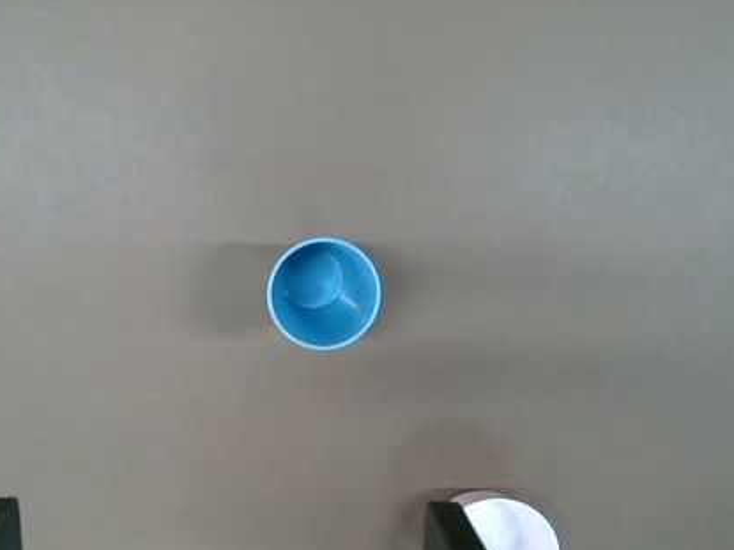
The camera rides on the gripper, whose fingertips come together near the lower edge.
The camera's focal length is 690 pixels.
gripper advance to level with the cup at (324, 285) - 442 mm
the cup at (324, 285) side relative to gripper (left/right) - right
vertical aim offset for the cup at (324, 285), gripper frame - up: 22 mm
